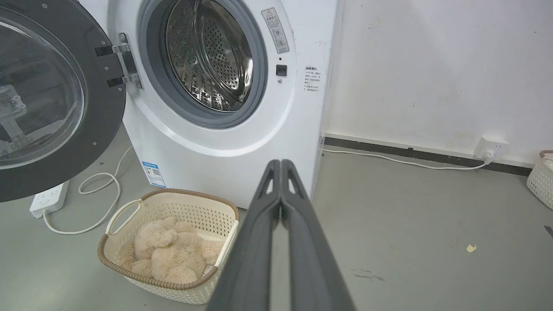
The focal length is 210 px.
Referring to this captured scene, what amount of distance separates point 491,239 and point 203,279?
85.5cm

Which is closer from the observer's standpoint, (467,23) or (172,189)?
(172,189)

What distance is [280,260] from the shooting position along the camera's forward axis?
58.5 centimetres

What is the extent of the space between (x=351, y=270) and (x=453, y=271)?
0.286 meters

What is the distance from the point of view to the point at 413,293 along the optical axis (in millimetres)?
521

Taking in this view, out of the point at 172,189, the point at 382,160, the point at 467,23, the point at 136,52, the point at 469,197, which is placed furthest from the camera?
the point at 382,160

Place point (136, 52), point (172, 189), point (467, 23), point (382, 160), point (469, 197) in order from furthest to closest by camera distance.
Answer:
point (382, 160)
point (469, 197)
point (467, 23)
point (172, 189)
point (136, 52)

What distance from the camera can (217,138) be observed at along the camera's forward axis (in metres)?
0.594

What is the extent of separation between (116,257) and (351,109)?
97.7 cm

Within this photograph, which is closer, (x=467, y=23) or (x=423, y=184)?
(x=467, y=23)

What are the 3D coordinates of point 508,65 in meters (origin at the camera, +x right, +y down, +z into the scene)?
(0.829, -0.307, 0.705)

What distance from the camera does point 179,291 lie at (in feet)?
1.343

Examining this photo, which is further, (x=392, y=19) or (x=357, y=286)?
(x=392, y=19)

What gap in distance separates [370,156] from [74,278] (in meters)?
1.163

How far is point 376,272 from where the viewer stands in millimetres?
569

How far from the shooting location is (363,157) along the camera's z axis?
101.5 cm

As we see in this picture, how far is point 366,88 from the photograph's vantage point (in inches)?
35.31

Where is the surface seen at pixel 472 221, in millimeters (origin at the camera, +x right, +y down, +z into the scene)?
(671, 237, 693)

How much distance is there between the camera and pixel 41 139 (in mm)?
423

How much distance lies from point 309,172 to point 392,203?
0.440 m

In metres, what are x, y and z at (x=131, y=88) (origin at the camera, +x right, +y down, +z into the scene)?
(-0.399, -0.178, 0.584)

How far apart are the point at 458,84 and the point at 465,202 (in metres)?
0.448

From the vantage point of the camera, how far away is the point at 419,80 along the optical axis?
2.699 feet
